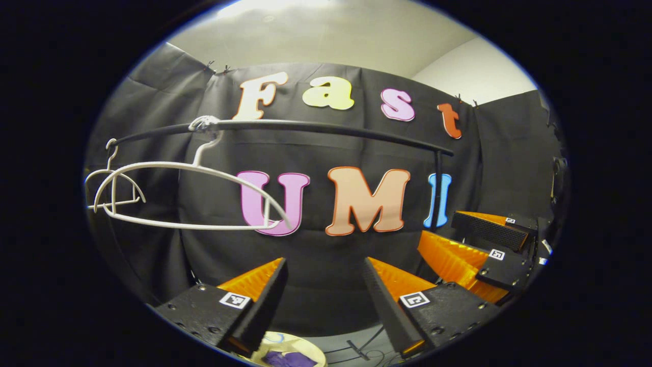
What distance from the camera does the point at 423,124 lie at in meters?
0.62

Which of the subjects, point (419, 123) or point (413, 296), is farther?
point (419, 123)

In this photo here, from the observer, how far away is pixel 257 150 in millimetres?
606

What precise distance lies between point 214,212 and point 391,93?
1.02 metres

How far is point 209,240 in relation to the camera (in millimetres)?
565

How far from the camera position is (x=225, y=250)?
57.0 centimetres

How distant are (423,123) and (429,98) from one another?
221 mm

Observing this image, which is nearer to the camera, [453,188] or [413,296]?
[413,296]

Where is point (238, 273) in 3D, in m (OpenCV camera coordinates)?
(-0.391, 0.449, 0.564)

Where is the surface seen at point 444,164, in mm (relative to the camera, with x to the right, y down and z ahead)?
(585, -125, 634)

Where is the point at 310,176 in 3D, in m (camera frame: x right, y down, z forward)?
(-0.051, -0.045, 0.596)

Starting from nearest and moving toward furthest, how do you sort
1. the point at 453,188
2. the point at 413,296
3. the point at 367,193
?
the point at 413,296
the point at 367,193
the point at 453,188

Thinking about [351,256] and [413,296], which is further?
[351,256]

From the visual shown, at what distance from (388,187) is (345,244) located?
0.30 metres

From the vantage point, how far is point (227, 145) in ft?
1.97

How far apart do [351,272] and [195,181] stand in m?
0.86

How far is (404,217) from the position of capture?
0.62 metres

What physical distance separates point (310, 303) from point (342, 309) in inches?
6.43

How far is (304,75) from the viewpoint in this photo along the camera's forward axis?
0.62 m

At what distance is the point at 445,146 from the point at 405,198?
1.293 feet

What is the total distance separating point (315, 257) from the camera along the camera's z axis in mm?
610

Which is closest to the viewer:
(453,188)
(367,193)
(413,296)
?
(413,296)

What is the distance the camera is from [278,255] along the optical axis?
23.64 inches
